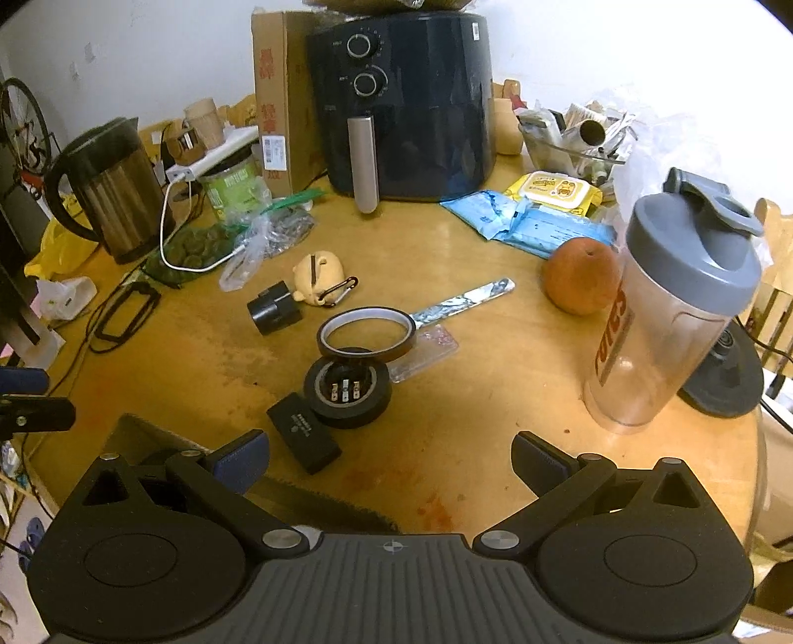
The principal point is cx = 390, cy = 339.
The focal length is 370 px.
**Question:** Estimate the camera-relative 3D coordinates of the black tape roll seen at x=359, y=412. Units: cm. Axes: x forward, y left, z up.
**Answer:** (28.6, 2.5, -5.3)

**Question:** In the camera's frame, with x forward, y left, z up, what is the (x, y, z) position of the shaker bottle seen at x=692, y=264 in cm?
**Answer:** (13.3, -14.6, 3.8)

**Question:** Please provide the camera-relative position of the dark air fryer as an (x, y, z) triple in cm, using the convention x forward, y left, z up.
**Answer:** (38.7, -1.4, 31.3)

